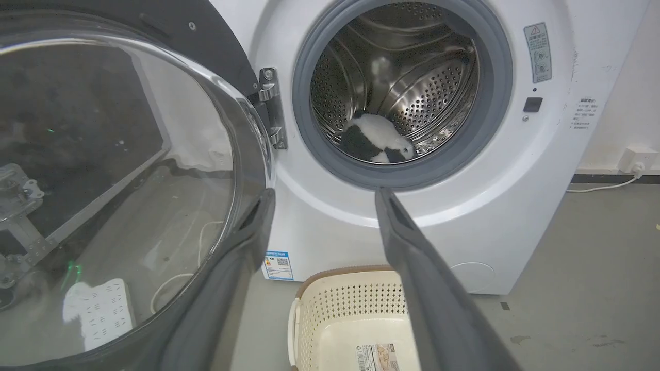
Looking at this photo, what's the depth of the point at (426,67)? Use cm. approx. 66.9 cm
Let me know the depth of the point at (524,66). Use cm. approx. 34.6 cm
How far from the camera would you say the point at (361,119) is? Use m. approx. 0.651 m
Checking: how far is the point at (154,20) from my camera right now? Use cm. approx. 22.2 cm
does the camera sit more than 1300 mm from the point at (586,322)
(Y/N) N
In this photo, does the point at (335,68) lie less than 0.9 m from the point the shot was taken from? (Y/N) Y
